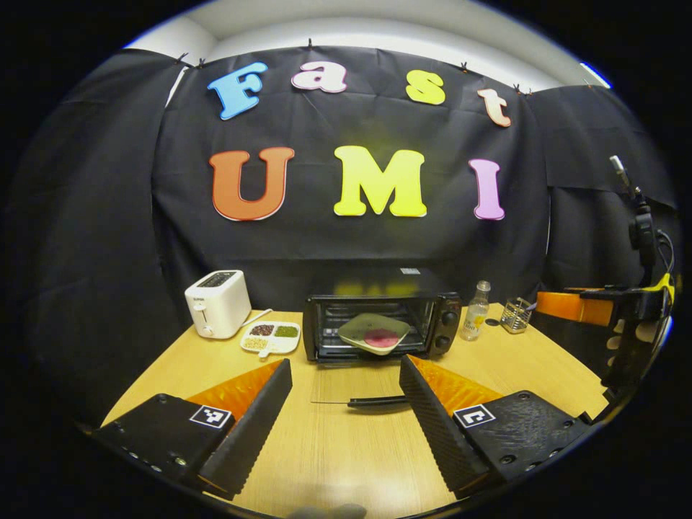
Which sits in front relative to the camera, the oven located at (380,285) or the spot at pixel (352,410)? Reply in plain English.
The spot at pixel (352,410) is nearer the lens.
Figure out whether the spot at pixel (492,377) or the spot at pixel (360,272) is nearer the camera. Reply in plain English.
The spot at pixel (492,377) is closer.
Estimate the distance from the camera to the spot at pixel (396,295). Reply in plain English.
I'd estimate 16.6 inches.
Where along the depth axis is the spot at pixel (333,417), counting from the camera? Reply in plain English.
I'd estimate 12.0 inches.
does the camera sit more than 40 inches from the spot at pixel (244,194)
No.
